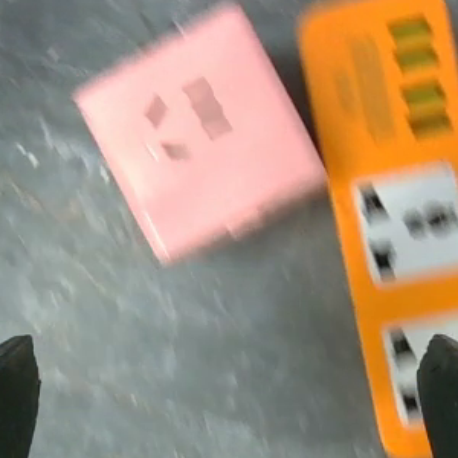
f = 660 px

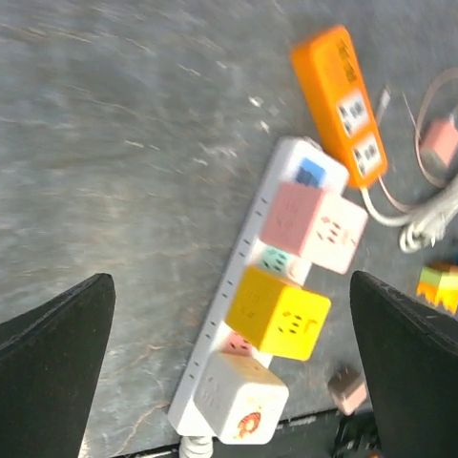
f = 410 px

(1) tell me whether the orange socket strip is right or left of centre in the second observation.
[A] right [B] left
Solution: A
